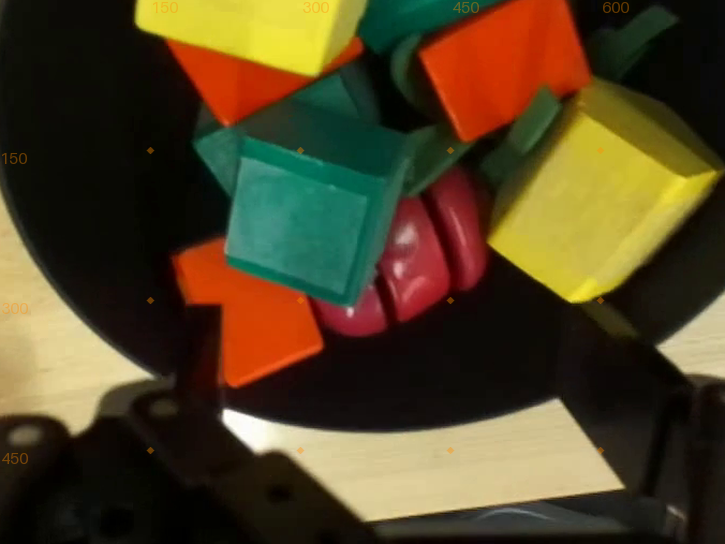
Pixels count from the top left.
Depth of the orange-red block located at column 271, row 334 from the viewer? 19.6 centimeters
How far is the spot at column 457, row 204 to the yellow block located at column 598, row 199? 3.3 centimeters
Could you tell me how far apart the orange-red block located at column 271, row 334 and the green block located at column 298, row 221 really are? 4.1 centimeters
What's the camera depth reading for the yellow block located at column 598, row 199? 17.8 centimeters
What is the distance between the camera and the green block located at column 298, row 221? 16.6 centimeters
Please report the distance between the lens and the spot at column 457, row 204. 19.6 centimeters
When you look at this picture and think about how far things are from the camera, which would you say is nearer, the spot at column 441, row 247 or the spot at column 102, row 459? the spot at column 102, row 459
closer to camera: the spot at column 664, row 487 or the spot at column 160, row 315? the spot at column 664, row 487
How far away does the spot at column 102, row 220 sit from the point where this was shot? 19.5 centimeters
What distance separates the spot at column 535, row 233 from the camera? 18.7 centimeters
